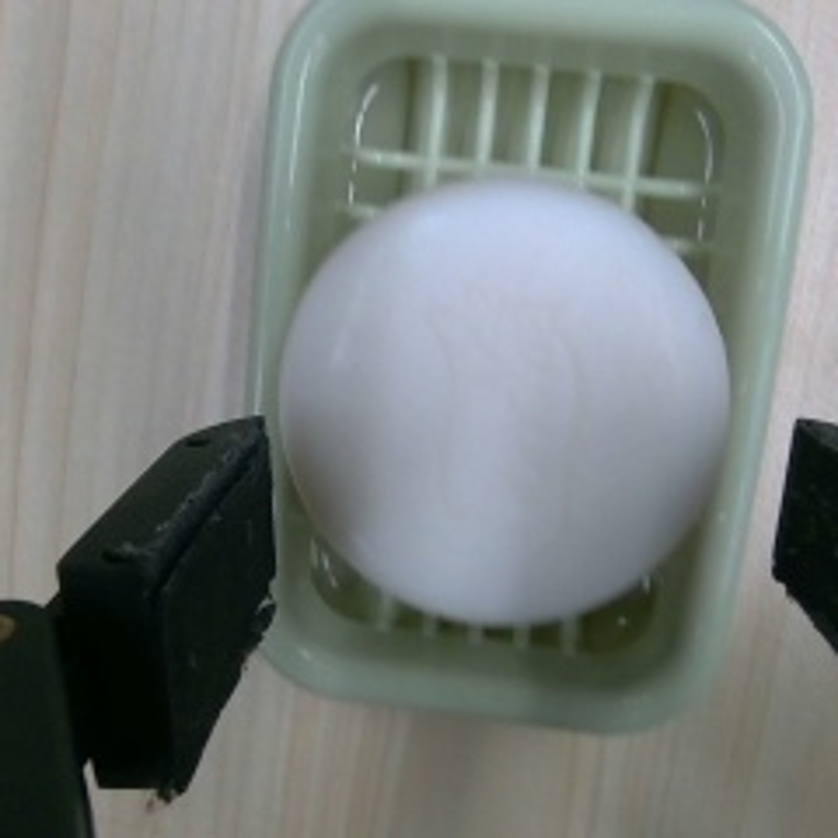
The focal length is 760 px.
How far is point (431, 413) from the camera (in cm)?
10.3
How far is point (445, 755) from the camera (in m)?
0.168
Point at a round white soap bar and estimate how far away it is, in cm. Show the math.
Location: (504, 417)
Edge pixels: (281, 403), (728, 403)
Span in pixels = 728 - 281 = 447 px
True span ≈ 6.3 cm
Depth = focal length * true span / span in pixels = 760 * 6.3 / 447 = 10.7 cm
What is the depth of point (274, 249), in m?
0.125
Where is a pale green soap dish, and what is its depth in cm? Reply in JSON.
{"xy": [633, 99], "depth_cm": 12.7}
